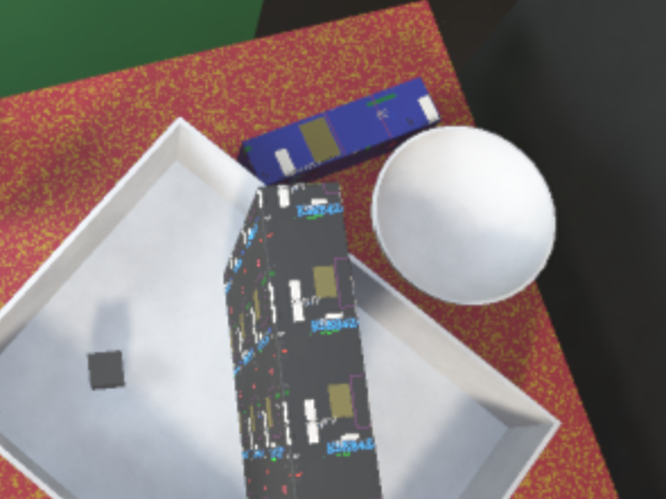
**Question:** Would you say the spot at pixel (x=267, y=459) or the spot at pixel (x=217, y=457) is farther from the camera?
**Answer:** the spot at pixel (x=217, y=457)

**Question:** What distance separates the box at (x=339, y=136) from the spot at pixel (x=482, y=470)?
**Answer:** about 32.4 cm

**Question:** How far does the spot at pixel (x=482, y=470) lie from the point of view of this shot?
**Answer:** about 62.3 cm

**Question:** How far are the spot at pixel (x=217, y=457) and the spot at pixel (x=396, y=251) from each other?
**Answer:** about 25.1 cm

**Question:** Tell me the distance from the viewpoint to the box at (x=339, y=136).
**Answer:** about 65.1 cm

